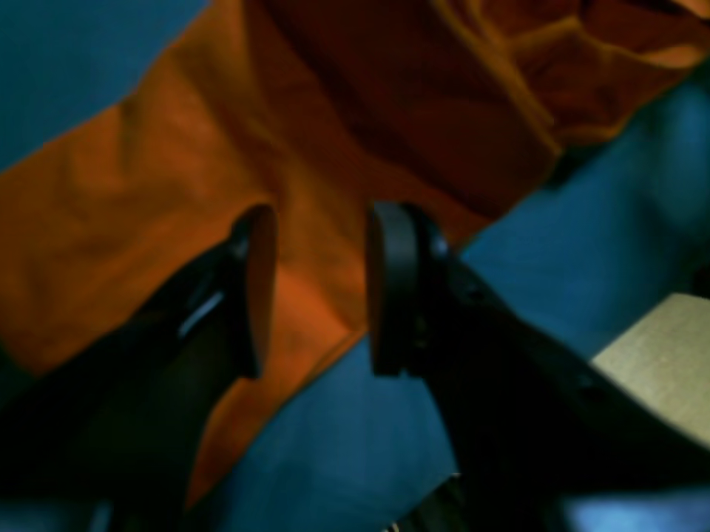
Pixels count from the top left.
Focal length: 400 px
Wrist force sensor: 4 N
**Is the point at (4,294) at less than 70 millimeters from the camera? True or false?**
false

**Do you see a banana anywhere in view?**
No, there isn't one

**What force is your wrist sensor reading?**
4 N

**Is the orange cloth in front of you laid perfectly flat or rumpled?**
Rumpled, with folds

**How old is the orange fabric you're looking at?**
I can't tell the fabric's age from a photo.

